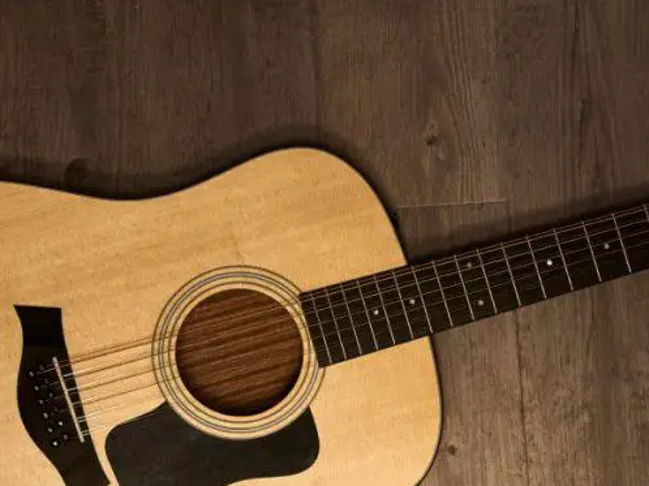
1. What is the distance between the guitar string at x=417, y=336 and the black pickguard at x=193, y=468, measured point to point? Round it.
Approximately 8 inches.
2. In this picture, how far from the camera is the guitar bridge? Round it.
About 34 inches from the camera.
